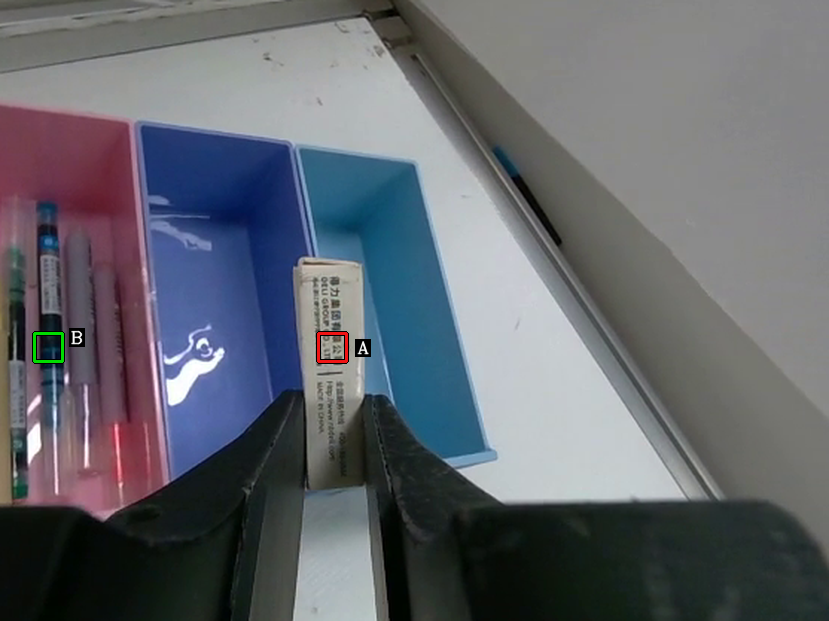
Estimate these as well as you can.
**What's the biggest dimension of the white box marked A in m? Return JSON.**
{"estimate_m": 0.055}

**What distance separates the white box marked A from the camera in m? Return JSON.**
{"estimate_m": 0.139}

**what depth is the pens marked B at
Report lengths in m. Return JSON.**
{"estimate_m": 0.256}

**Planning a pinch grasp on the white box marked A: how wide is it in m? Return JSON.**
{"estimate_m": 0.015}

